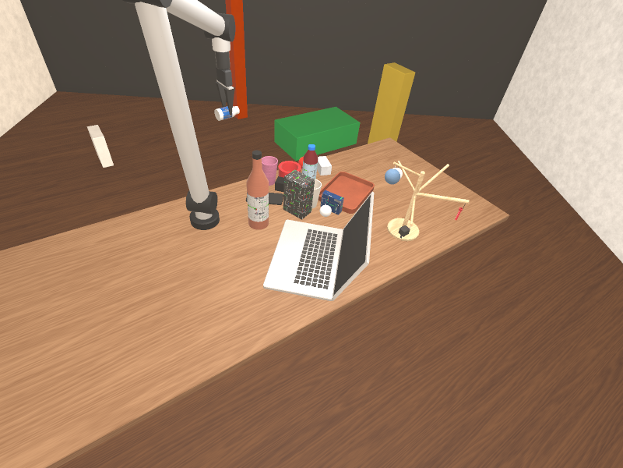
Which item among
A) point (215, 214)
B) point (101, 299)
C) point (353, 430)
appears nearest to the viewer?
point (101, 299)

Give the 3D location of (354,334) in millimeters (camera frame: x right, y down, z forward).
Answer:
(239, 554, 1974)

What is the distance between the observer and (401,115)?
9.008ft

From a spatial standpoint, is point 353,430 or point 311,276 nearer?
point 311,276

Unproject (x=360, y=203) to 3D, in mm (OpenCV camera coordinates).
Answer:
(204, -124, 1469)

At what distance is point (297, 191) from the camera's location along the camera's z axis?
1.312 meters

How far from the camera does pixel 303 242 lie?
4.184 feet

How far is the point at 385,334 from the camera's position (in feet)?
6.528

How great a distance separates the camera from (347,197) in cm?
150.6

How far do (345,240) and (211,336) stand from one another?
53.9 cm

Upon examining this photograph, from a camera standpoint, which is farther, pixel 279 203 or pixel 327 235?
pixel 279 203

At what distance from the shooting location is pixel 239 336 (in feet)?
3.270

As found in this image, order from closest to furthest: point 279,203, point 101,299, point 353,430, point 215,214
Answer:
1. point 101,299
2. point 215,214
3. point 279,203
4. point 353,430

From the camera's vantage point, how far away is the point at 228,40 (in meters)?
1.214

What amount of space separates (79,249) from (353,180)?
3.574ft

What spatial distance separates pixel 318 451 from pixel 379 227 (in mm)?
1003

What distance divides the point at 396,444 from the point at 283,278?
1018 mm

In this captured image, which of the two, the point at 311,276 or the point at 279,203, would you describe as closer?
the point at 311,276

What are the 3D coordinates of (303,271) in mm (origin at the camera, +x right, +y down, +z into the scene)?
(-27, 124, 1172)

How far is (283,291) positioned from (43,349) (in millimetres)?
648

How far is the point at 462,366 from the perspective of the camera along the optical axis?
1.887 meters

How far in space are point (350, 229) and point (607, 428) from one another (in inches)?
65.37

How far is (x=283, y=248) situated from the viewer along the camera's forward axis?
1244 millimetres
